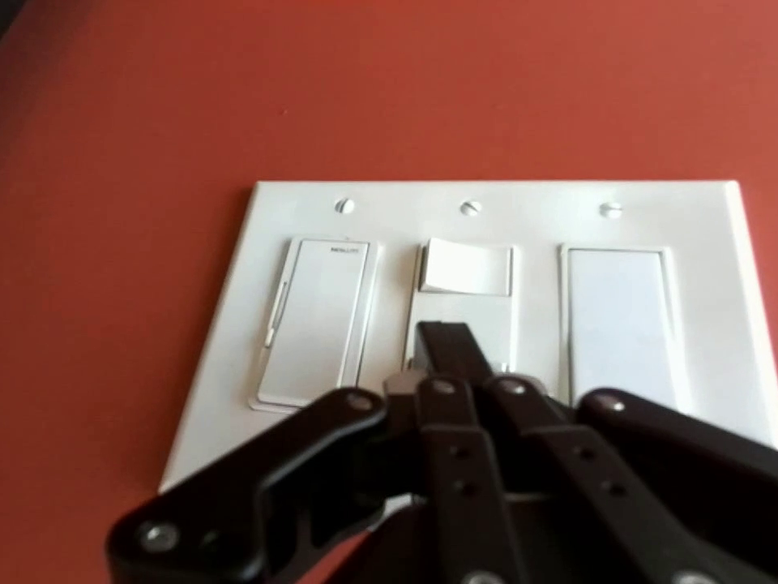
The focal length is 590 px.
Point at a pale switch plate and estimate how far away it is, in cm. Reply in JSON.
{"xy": [536, 213], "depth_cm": 19.0}
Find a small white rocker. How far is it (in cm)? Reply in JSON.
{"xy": [468, 270], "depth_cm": 18.1}
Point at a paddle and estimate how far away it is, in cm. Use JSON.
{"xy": [314, 321], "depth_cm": 18.7}
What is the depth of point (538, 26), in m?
0.24
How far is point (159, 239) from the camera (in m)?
0.23
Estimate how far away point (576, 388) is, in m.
0.15
